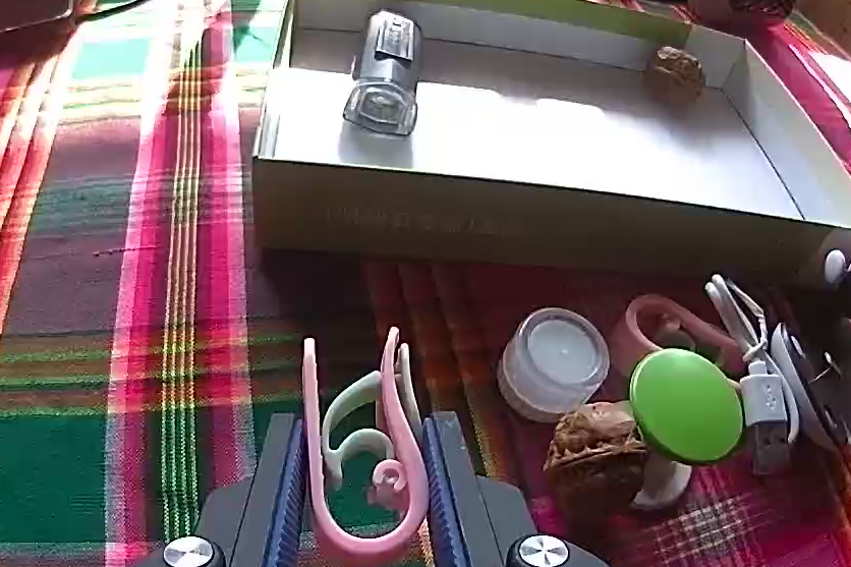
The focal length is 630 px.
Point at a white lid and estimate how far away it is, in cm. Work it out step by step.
Pixel: (555, 360)
Edges: (519, 416), (584, 318)
Size in pixels = √((584 - 519)² + (416 - 318)²) = 118 px
Actual size ≈ 3.2 cm
Distance from the camera = focal length × actual size / size in pixels = 630 × 3.2 / 118 = 17.1 cm
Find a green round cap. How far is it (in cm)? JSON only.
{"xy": [687, 406], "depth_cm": 13.7}
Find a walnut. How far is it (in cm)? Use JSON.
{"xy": [596, 467], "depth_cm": 12.8}
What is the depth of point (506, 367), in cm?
16.4
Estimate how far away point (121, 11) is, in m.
0.297
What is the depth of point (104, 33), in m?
0.281
